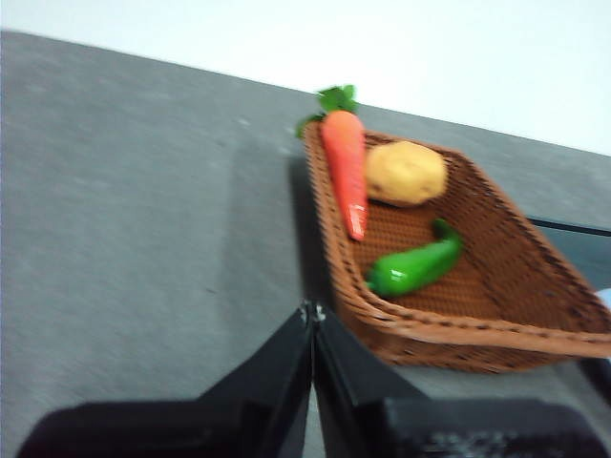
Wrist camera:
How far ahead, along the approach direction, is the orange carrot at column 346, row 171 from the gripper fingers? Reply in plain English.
In the pointing direction, the distance still to close between the jaws and the orange carrot at column 346, row 171 is 27.0 cm.

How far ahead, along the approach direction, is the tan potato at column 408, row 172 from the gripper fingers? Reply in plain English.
In the pointing direction, the distance still to close between the jaws and the tan potato at column 408, row 172 is 29.0 cm.

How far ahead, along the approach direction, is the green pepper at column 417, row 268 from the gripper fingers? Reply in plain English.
In the pointing direction, the distance still to close between the jaws and the green pepper at column 417, row 268 is 17.0 cm.

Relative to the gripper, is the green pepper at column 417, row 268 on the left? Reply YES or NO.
NO.

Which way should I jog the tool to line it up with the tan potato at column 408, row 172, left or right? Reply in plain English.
The lateral correction needed for the tan potato at column 408, row 172 is to the right.

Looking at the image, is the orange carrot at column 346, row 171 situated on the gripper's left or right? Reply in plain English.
With respect to the fingers, the orange carrot at column 346, row 171 is located on the right.

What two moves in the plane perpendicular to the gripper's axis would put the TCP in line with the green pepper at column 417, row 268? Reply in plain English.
Aligning the claw with the green pepper at column 417, row 268 in the end effector's frame takes 7.6 cm to the right and 6.5 cm down.

